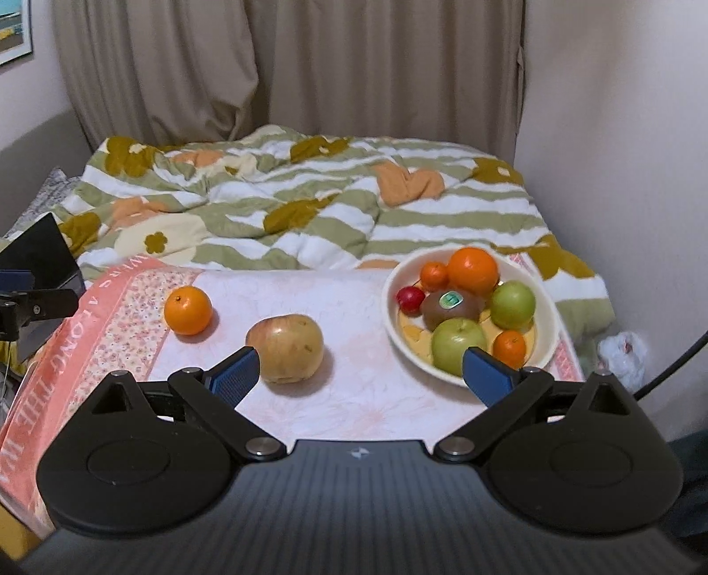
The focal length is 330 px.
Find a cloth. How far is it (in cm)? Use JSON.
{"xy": [158, 72], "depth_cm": 103.9}
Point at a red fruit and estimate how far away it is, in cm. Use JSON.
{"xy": [409, 298], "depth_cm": 35.7}
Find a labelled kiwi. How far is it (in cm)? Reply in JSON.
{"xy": [443, 304], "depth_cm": 32.4}
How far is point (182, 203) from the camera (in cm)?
90.6
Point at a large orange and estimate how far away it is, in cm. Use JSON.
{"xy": [188, 306], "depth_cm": 32.8}
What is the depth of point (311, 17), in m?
1.039
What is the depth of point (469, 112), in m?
1.316
